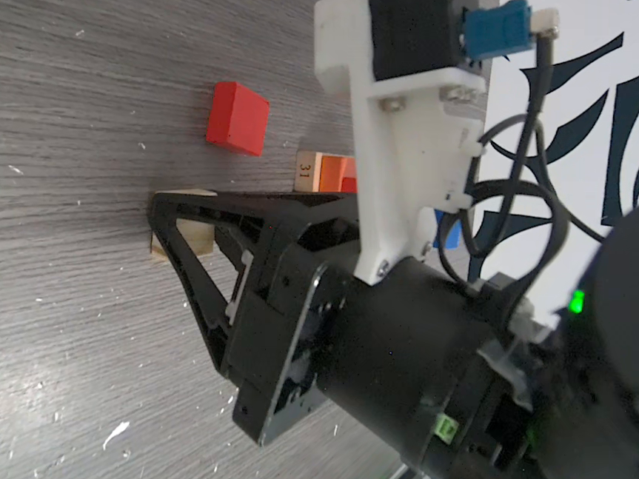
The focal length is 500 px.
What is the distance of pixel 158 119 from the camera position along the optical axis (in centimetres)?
21.6

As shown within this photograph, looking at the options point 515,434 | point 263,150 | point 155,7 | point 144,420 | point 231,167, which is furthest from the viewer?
point 263,150

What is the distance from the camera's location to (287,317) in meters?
0.153

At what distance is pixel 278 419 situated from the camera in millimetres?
165

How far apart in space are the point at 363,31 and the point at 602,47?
66.2 centimetres

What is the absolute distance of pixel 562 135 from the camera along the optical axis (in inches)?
29.00

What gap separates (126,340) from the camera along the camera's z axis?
8.66 inches

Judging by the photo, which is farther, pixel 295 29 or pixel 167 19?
pixel 295 29

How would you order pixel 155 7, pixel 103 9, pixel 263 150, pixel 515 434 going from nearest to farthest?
1. pixel 515 434
2. pixel 103 9
3. pixel 155 7
4. pixel 263 150

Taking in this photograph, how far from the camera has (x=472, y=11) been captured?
0.158 metres

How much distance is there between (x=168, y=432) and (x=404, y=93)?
196 millimetres

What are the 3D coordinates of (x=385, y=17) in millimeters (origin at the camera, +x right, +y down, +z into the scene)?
(18, -62, 154)

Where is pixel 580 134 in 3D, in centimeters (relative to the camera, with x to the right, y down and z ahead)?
(31.7, -12.9, 72.8)

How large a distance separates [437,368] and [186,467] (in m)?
0.179

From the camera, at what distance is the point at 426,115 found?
0.551ft

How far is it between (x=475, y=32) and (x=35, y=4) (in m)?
0.147

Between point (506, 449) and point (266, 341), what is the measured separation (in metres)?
0.070

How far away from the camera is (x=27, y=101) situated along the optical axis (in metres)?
0.158

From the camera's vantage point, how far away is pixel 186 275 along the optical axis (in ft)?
0.642

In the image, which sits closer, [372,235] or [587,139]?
[372,235]

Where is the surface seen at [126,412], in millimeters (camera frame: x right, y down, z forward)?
(-92, 77, 226)

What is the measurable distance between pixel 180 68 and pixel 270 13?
3.15 inches

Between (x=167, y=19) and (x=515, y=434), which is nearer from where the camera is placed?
(x=515, y=434)
